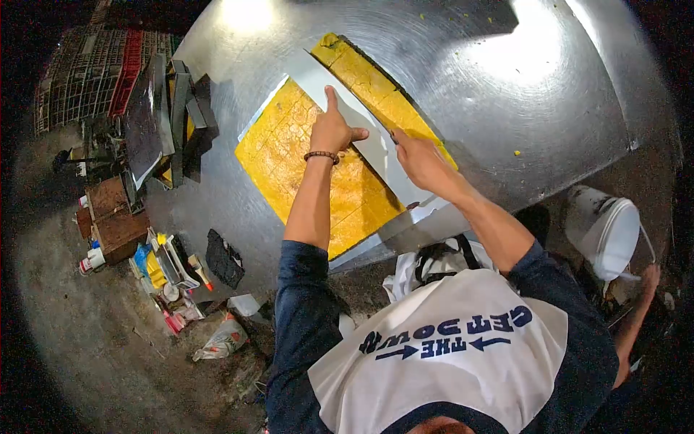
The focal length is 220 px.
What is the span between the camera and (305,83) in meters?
0.423

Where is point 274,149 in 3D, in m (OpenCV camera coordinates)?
(-0.194, -0.168, 0.522)

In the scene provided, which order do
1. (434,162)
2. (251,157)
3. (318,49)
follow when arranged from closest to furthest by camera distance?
(434,162), (318,49), (251,157)

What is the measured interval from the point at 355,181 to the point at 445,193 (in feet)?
0.733

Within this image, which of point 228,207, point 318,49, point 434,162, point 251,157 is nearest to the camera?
point 434,162

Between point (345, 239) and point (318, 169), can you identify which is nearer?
point (318, 169)

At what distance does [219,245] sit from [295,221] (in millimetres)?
663

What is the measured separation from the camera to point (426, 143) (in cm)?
32.9

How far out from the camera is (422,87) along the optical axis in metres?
0.396

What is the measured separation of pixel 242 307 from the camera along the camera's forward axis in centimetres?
172.6

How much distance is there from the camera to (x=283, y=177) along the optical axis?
21.47 inches

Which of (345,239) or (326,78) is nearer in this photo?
(326,78)

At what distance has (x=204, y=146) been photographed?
0.623 m

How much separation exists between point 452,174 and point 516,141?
230 mm

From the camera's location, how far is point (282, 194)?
564 mm

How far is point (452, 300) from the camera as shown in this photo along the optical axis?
0.285m

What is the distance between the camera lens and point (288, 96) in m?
0.463

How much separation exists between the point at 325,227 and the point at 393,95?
0.962ft

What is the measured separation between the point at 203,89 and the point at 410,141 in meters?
0.718

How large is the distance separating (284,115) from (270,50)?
0.227 meters

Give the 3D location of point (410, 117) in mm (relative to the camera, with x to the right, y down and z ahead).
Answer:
(117, -198, 404)

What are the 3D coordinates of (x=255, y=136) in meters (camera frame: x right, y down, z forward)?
(-0.257, -0.213, 0.529)

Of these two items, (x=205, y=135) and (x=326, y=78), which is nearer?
(x=326, y=78)
